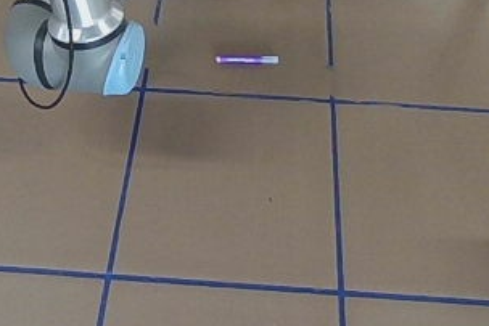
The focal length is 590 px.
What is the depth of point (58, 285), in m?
1.015
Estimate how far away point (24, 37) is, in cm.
92.2
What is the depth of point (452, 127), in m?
1.205
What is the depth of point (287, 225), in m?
1.077
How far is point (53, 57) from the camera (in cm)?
90.6
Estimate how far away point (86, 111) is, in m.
1.223
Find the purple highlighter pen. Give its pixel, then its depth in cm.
(224, 58), 129.3 cm
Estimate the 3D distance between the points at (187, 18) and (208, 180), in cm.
43.0
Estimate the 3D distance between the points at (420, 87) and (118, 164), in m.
0.653
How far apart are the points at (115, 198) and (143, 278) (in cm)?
16.7
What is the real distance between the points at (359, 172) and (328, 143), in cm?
8.3
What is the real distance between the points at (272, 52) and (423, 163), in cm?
39.7
